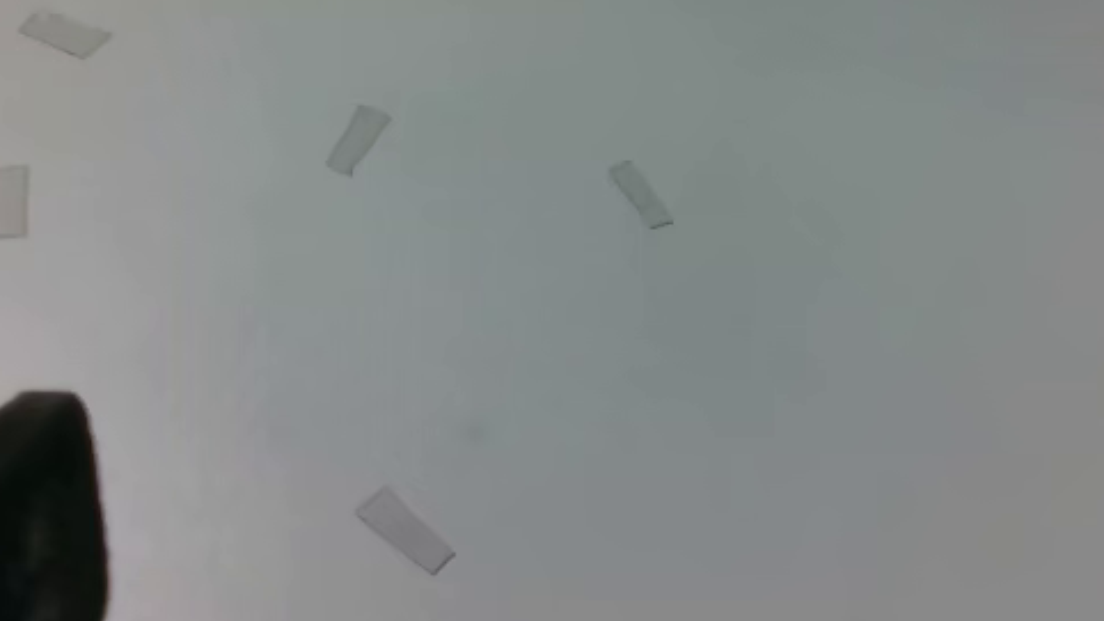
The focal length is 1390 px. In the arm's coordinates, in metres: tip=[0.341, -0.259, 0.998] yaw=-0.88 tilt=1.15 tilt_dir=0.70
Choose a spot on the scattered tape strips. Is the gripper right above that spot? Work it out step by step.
Scattered tape strips: pixel (358, 140)
Spot straight below the gripper: below the picture
Error right in the picture ≈ -0.078 m
Error up in the picture ≈ 0.277 m
Picture right, in the arm's axes = (cos(yaw), sin(yaw)) = (cos(-0.88), sin(-0.88)) = (0.637, -0.771)
Picture up, in the arm's axes = (-sin(yaw), cos(yaw)) = (0.771, 0.637)
Move = error right × picture right + error up × picture up = -0.078 × (0.637, -0.771) + 0.277 × (0.771, 0.637) = (0.164, 0.237) m
Goal = tip + move = (0.341, -0.259) + (0.164, 0.237) = (0.505, -0.022) m
Length of the move = √(0.164² + 0.237²) = 0.288 m
Lined up (within 0.02 m)? 0.288 ≥ 0.02, so no
